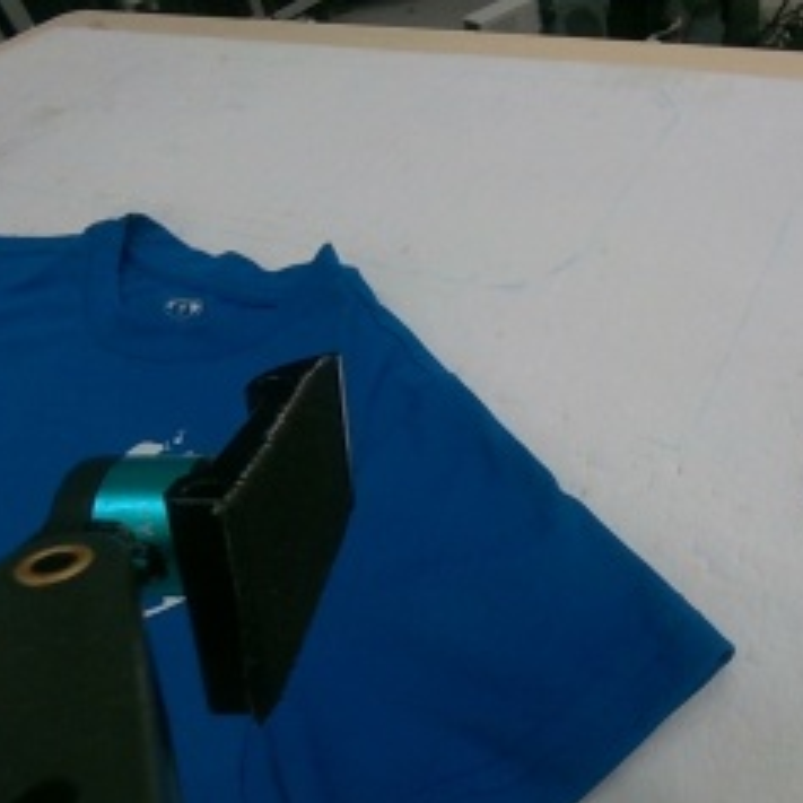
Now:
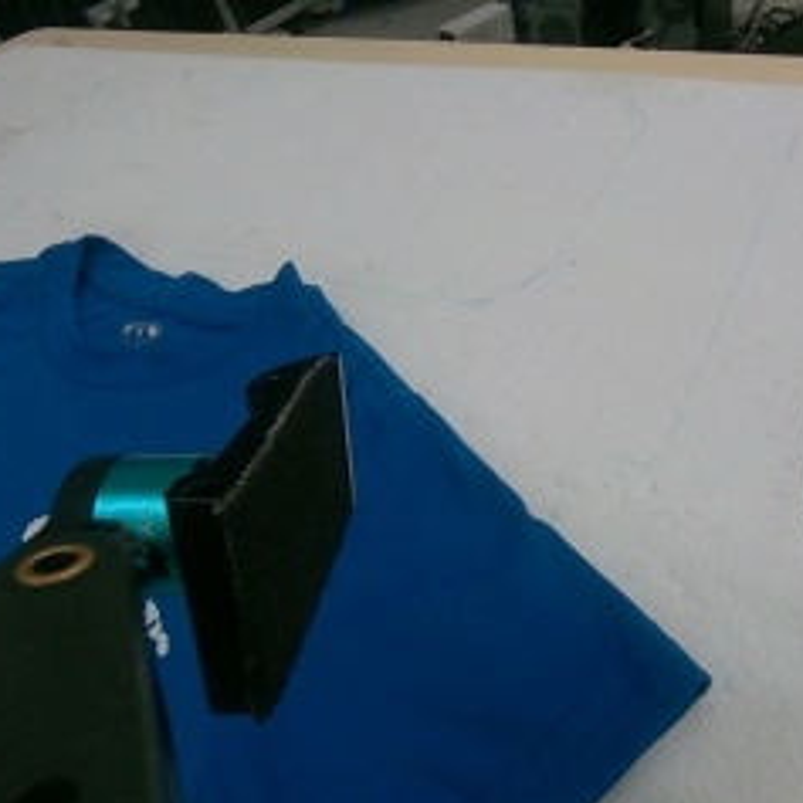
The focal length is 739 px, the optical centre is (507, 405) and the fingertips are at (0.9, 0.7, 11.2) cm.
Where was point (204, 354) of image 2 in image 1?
[246, 329]
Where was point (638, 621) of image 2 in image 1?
[664, 594]
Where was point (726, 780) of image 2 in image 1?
[747, 744]
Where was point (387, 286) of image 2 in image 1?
[422, 269]
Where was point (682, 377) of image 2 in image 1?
[710, 364]
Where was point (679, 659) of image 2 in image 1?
[704, 630]
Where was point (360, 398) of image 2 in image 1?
[396, 377]
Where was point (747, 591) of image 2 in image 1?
[770, 568]
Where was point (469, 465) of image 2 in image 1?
[502, 443]
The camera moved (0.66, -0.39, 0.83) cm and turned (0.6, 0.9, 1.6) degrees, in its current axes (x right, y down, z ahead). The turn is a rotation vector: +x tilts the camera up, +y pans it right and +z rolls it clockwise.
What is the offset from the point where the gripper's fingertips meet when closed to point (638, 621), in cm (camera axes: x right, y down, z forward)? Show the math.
Match in image 1: (664, 594)
Lens distortion: small
Without the rotation = (664, 594) rotated by (-0.6, -0.9, -1.6) degrees = (658, 597)
Parallax in y = 597 - 621 = -24 px
Pixels from centre = 597 - 405 = 192 px
Depth = (focal length × move down - pixels from centre × move ahead) / parallax = (739 × (-0.39) - 192 × 0.83) / (-24) = (-288.21 - 159.36) / (-24) = -447.57 / (-24) = 18.6 cm
Right of the camera = (x - centre x) × depth / focal length = (638 - 507) × 18.6 / 739 = 3.3 cm
Down from the camera = (y - centre y) × depth / focal length = (621 - 405) × 18.6 / 739 = 5.4 cm
Offset = (right, down, depth) - fingertips = (3.3, 5.4, 18.6) - (0.9, 0.7, 11.2) = (2.4, 4.7, 7.4) cm
Would the fingertips close on that exact spot? no
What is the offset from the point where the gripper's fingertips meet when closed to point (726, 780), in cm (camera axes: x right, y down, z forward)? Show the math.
Match in image 1: (747, 744)
Lens distortion: small
Without the rotation = (747, 744) rotated by (-0.6, -0.9, -1.6) degrees = (745, 745)
Parallax in y = 745 - 780 = -35 px
Pixels from centre = 745 - 405 = 340 px
Depth = (focal length × move down - pixels from centre × move ahead) / parallax = (739 × (-0.39) - 340 × 0.83) / (-35) = (-288.21 - 282.2) / (-35) = -570.41 / (-35) = 16.3 cm
Right of the camera = (x - centre x) × depth / focal length = (726 - 507) × 16.3 / 739 = 4.8 cm
Down from the camera = (y - centre y) × depth / focal length = (780 - 405) × 16.3 / 739 = 8.3 cm
Offset = (right, down, depth) - fingertips = (4.8, 8.3, 16.3) - (0.9, 0.7, 11.2) = (3.9, 7.6, 5.1) cm
Would the fingertips close on that exact spot? no
